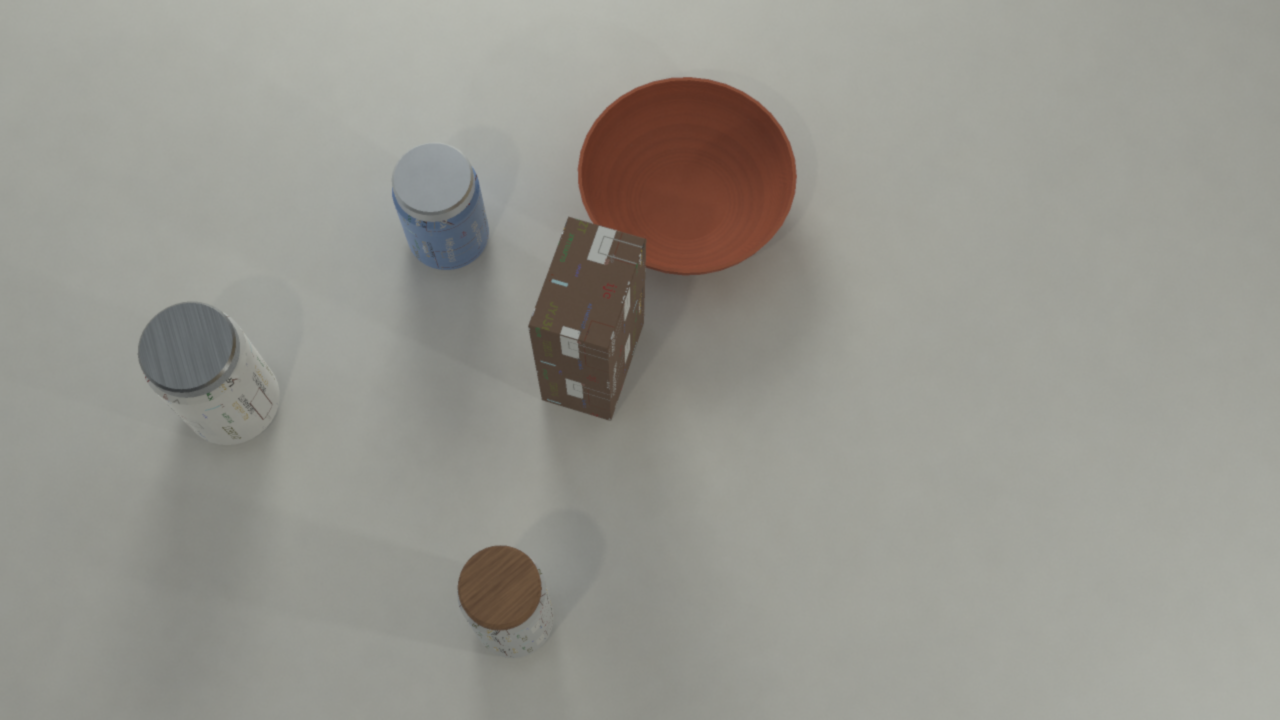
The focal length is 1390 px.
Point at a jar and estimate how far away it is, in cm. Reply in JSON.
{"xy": [505, 601], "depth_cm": 92.1}
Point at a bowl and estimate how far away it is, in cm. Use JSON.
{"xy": [689, 173], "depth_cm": 117.3}
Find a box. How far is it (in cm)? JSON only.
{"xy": [589, 317], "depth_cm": 95.6}
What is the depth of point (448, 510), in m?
1.076
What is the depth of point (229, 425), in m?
1.046
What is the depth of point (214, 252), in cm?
114.9
